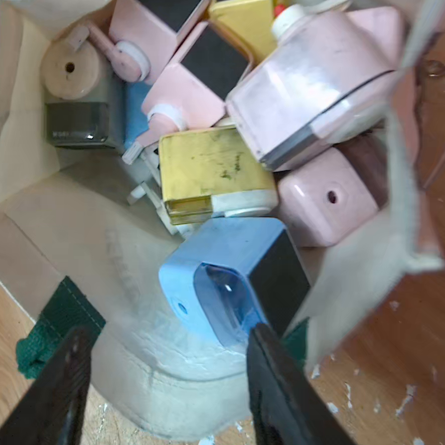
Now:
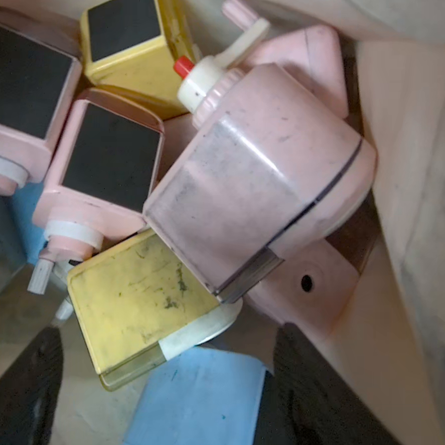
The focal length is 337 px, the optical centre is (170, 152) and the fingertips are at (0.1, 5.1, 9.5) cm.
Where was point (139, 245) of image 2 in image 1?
[214, 132]
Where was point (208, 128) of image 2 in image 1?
[288, 40]
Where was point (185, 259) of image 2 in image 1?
[247, 133]
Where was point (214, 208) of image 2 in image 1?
[277, 96]
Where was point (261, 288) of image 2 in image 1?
[296, 186]
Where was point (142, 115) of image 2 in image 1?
[240, 47]
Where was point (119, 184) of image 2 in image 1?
[215, 79]
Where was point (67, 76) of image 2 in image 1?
[199, 3]
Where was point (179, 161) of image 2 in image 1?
[261, 64]
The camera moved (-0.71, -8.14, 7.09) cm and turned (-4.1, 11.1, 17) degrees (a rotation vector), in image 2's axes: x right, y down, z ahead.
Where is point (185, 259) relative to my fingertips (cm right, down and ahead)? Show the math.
In image 1: (247, 133)
Lens distortion: small
Without the rotation = (247, 133) rotated by (4.1, -11.1, -17) degrees = (169, 98)
Disparity in y = 98 - 259 = -161 px
Pixels from centre = 98 - 152 = -54 px
Depth = (focal length · move down - pixels from centre · move ahead) / disparity = (337 · (-8.14) - (-54) · 7.09) / (-161) = (-2743.18 - (-382.86)) / (-161) = -2360.32 / (-161) = 14.7 cm
Right of the camera ≈ 0.6 cm
Down from the camera ≈ 4.4 cm
From the fingertips = (right, down, depth) - fingertips = (0.6, 4.4, 14.7) - (0.1, 5.1, 9.5) = (0.5, -0.7, 5.2) cm
Is that point where the fingertips would close? no
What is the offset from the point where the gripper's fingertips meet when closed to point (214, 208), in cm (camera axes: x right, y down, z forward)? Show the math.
In image 1: (277, 96)
Lens distortion: small
Without the rotation = (277, 96) rotated by (4.1, -11.1, -17) degrees = (187, 55)
Disparity in y = 55 - 208 = -153 px
Pixels from centre = 55 - 152 = -97 px
Depth = (focal length · move down - pixels from centre · move ahead) / disparity = (337 · (-8.14) - (-97) · 7.09) / (-153) = (-2743.18 - (-687.73)) / (-153) = -2055.45 / (-153) = 13.4 cm
Right of the camera = (x - centre x) · depth / focal length = (214 - 170) · 13.4 / 337 = 1.7 cm
Down from the camera = (y - centre y) · depth / focal length = (208 - 152) · 13.4 / 337 = 2.2 cm
From the fingertips = (right, down, depth) - fingertips = (1.7, 2.2, 13.4) - (0.1, 5.1, 9.5) = (1.6, -2.9, 3.9) cm
Is that point where the fingertips would close? no
